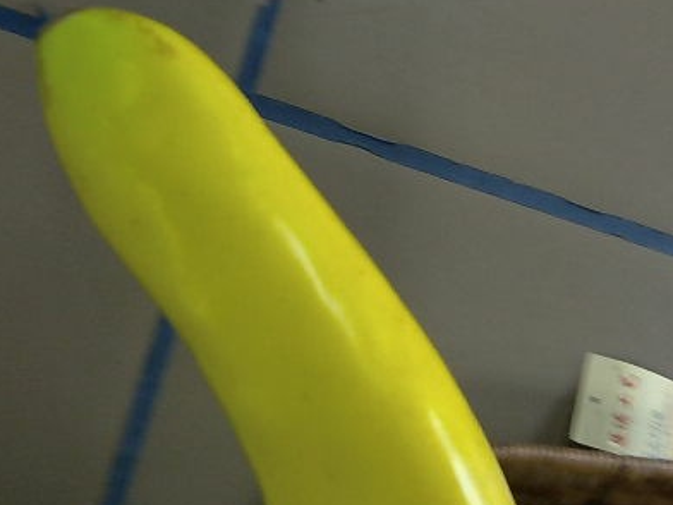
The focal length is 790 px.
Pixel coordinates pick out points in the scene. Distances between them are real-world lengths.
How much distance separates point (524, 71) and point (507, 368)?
14.2 centimetres

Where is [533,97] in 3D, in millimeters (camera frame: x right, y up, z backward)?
(95, 75, -380)

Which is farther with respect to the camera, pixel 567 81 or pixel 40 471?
pixel 567 81

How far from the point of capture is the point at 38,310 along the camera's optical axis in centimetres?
34.6

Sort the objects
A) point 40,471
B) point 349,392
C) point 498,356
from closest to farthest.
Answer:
point 349,392
point 40,471
point 498,356

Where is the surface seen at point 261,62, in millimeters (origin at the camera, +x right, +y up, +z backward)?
(-34, 87, -363)

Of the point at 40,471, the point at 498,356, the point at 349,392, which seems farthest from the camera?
the point at 498,356

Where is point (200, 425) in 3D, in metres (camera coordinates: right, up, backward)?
(-0.060, -0.076, -0.352)

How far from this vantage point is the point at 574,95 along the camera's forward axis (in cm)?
38.3

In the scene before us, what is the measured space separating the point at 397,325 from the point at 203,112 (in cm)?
5.5

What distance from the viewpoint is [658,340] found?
0.383 m

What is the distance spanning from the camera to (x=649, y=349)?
1.253 feet

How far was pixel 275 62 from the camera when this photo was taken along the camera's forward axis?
364mm

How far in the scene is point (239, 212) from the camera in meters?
0.151

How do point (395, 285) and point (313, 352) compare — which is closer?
point (313, 352)

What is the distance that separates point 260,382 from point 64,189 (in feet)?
0.764

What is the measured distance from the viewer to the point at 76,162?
159 mm

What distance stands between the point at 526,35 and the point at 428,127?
0.223 ft

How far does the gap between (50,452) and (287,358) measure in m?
0.238

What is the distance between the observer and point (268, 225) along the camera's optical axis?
150 millimetres

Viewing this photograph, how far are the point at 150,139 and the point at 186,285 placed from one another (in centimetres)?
2.9

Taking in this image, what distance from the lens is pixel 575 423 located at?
14.64 inches
